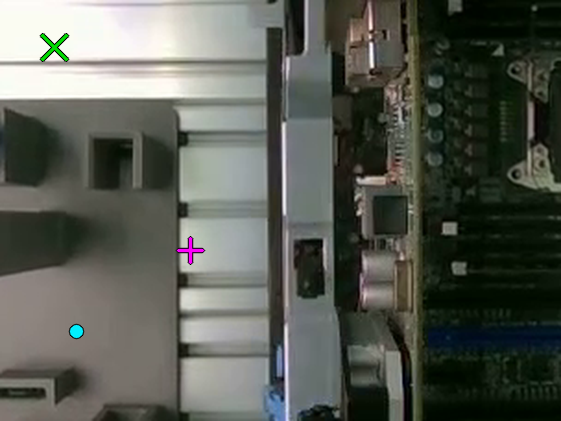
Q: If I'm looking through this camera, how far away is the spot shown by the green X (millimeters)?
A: 420 mm
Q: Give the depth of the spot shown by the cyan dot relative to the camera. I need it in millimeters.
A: 415 mm
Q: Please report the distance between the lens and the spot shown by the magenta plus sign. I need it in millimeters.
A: 416 mm
